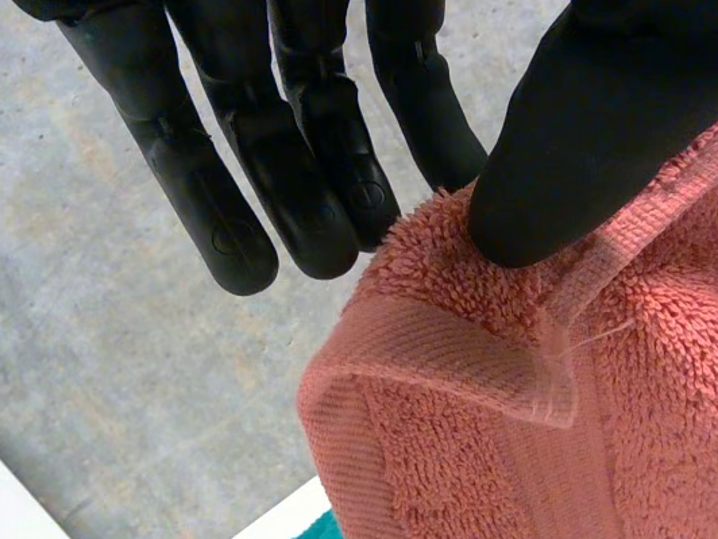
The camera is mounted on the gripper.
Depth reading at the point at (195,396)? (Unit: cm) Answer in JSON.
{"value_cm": 60.9}
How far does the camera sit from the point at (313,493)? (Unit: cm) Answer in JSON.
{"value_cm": 59.7}
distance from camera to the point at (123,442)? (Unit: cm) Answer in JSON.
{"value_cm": 59.9}
